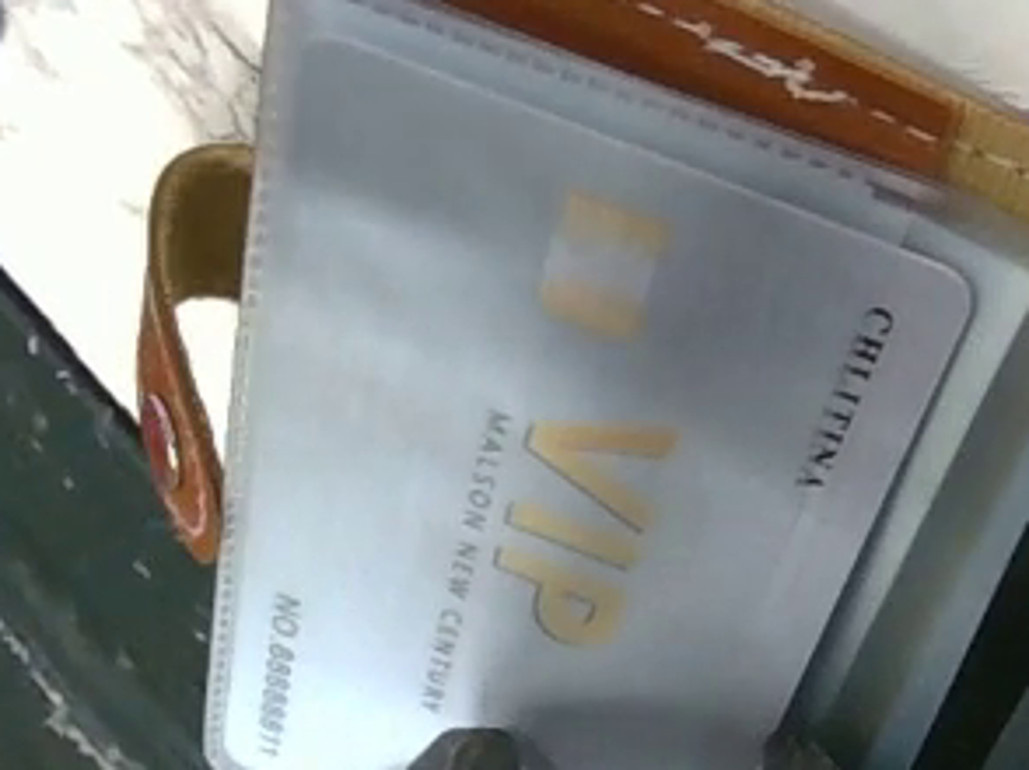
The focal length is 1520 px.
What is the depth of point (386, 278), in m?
0.122
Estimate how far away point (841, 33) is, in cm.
11.8
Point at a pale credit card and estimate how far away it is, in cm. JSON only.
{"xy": [593, 365], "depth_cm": 12.3}
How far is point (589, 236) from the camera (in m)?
0.116
